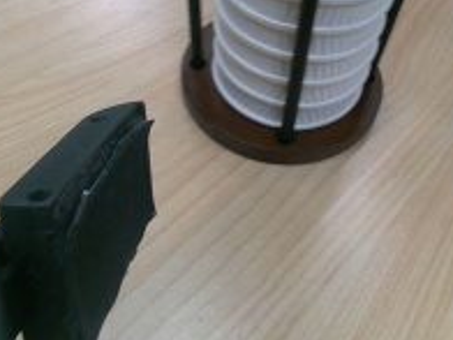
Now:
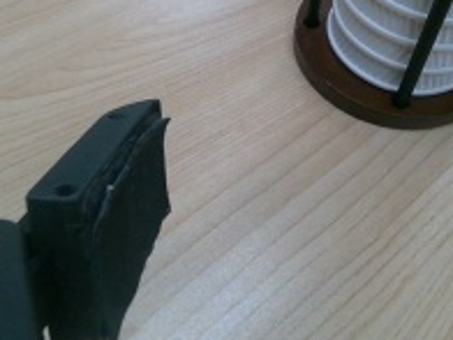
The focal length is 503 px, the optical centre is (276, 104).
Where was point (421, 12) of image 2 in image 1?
[288, 52]
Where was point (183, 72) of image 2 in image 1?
[66, 126]
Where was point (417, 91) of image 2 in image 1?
[300, 126]
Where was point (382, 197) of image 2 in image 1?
[271, 237]
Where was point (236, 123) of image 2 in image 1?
hidden
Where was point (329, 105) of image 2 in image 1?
[217, 146]
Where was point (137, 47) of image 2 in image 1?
[17, 103]
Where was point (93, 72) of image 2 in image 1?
out of view
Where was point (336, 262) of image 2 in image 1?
[223, 311]
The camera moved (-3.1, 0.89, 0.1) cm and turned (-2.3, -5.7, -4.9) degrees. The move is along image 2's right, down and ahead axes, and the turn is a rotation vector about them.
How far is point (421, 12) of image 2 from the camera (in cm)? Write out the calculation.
Match in image 1: (288, 52)
Lens distortion: small
Without the rotation = (288, 52) rotated by (2.3, 5.7, 4.9) degrees = (344, 34)
Parallax in x = 344 - 421 = -77 px
Pixels from centre = 344 - 276 = 68 px
Depth = (focal length * move right - pixels from centre * move ahead) / parallax = (503 * (-3.1) - 68 * 0.1) / (-77) = (-1559.3 - 6.8) / (-77) = -1566.1 / (-77) = 20.3 cm
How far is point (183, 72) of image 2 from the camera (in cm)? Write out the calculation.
Match in image 1: (66, 126)
Lens distortion: small
Without the rotation = (66, 126) rotated by (2.3, 5.7, 4.9) degrees = (122, 90)
Parallax in x = 122 - 183 = -61 px
Pixels from centre = 122 - 276 = -154 px
Depth = (focal length * move right - pixels from centre * move ahead) / parallax = (503 * (-3.1) - (-154) * 0.1) / (-61) = (-1559.3 - (-15.4)) / (-61) = -1543.9 / (-61) = 25.3 cm
